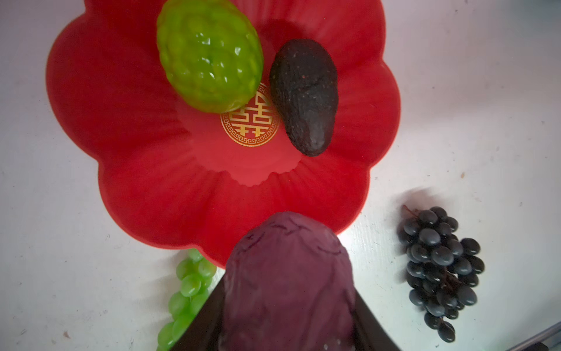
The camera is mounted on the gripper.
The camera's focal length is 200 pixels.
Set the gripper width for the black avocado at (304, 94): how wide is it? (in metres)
0.054
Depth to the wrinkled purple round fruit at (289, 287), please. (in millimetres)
64
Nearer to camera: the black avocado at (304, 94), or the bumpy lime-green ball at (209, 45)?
bumpy lime-green ball
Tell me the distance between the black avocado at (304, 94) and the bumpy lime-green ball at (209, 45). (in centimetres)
7.2
